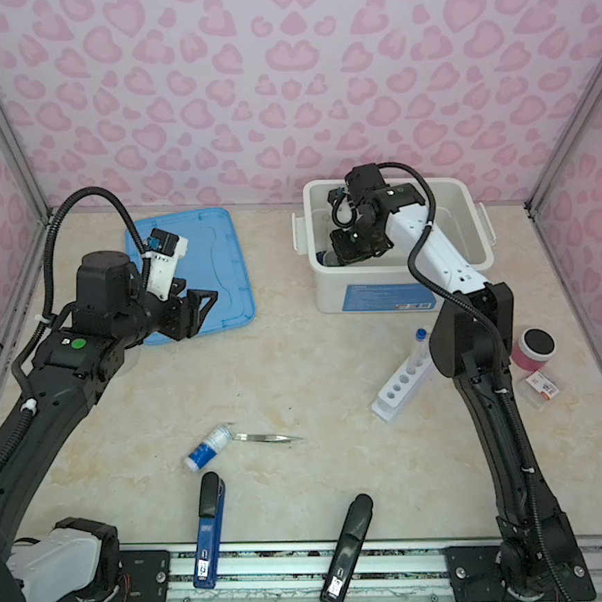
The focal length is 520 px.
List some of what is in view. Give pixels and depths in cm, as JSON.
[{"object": "blue black stapler", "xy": [212, 485], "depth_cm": 78.5}, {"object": "white test tube rack", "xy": [390, 398], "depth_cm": 87.7}]
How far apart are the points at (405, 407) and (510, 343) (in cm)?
27.0
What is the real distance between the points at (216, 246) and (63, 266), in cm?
33.7
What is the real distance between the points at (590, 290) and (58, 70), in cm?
117.0
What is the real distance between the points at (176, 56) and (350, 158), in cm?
43.8
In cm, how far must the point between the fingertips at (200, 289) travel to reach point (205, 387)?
23.5
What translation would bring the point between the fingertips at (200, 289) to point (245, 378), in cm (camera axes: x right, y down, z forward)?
6.6, 17.7, 15.5
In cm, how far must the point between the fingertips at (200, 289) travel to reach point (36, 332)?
25.3
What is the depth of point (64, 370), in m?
0.543
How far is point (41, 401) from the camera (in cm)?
51.0
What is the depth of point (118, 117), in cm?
107.4
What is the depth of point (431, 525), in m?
0.798
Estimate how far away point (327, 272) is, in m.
0.921
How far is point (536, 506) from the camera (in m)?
0.663
